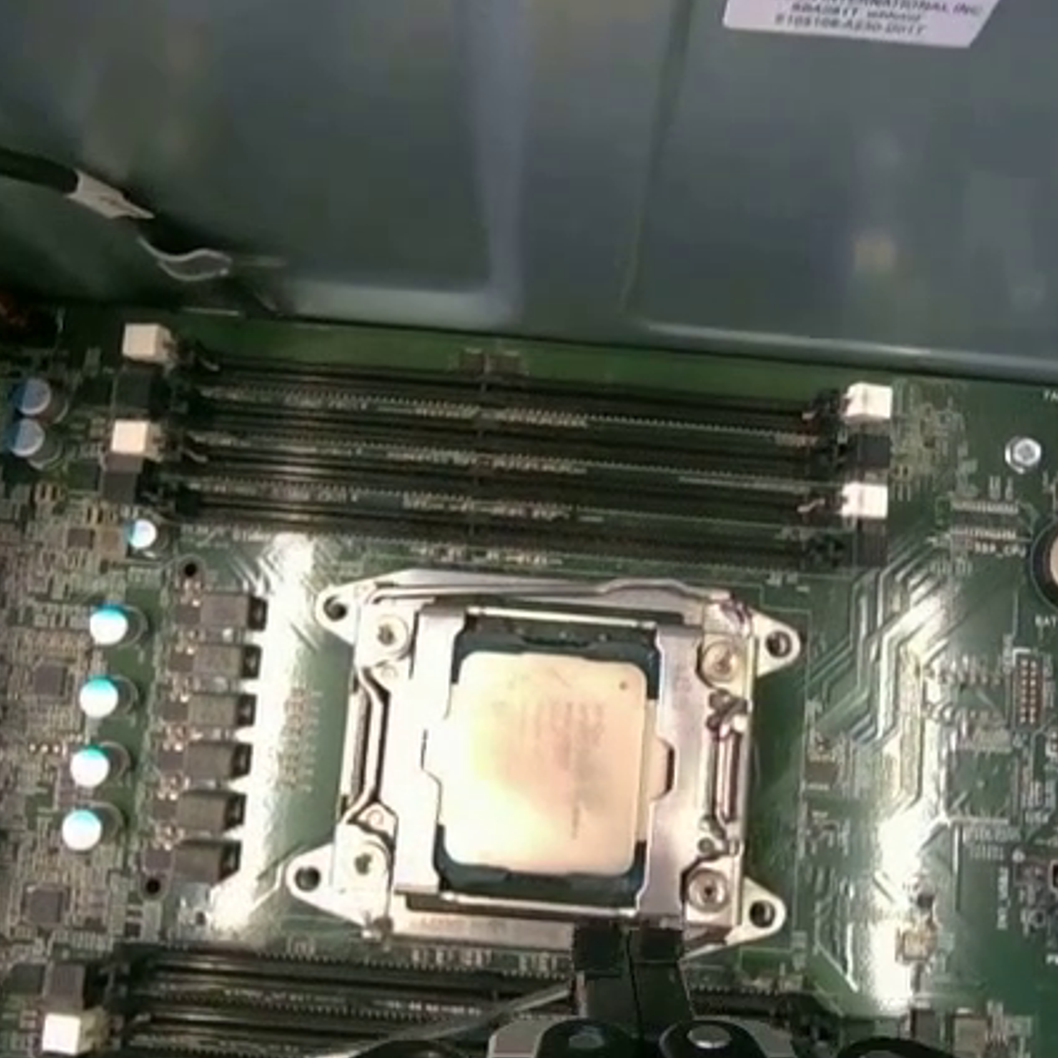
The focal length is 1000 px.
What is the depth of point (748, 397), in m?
0.215
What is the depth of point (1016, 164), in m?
0.142
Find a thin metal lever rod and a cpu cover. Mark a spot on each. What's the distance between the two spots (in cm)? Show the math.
Thin metal lever rod: at (457, 1014), depth ≈ 19.9 cm
Cpu cover: at (718, 743), depth ≈ 20.4 cm
Difference across the image ≈ 7.6 cm
Depth difference = 20.4 − 19.9 = 0.5 cm
Total distance = √(difference across the image² + depth difference²) = √(7.6² + 0.5²) = 7.6 cm
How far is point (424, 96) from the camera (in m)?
0.141
